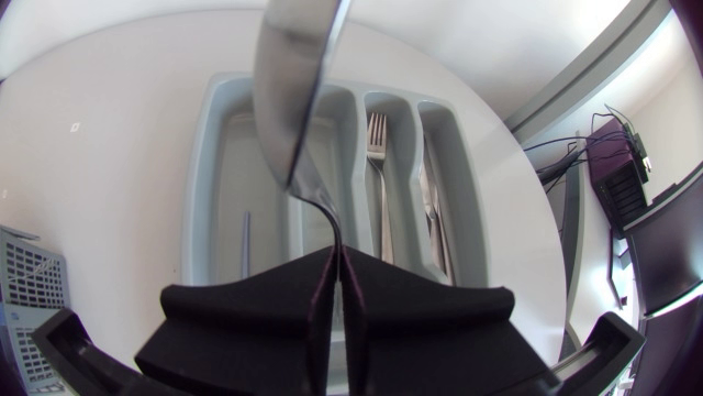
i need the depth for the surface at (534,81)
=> Around 55.3 centimeters.
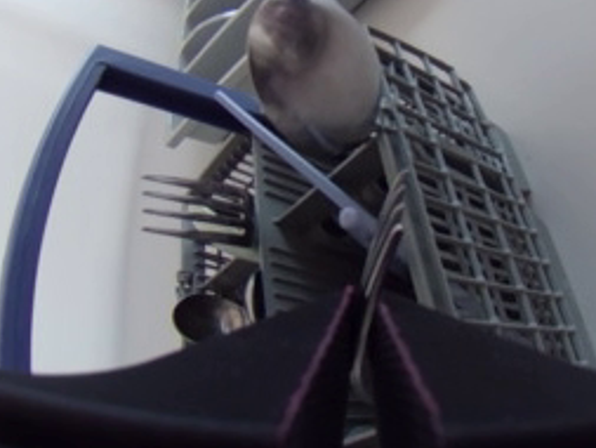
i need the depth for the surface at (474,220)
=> Around 18.4 centimeters.
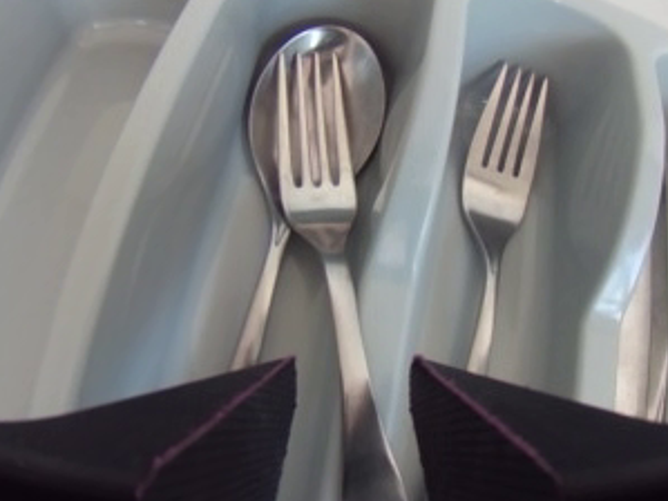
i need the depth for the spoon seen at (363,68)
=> Around 15.5 centimeters.
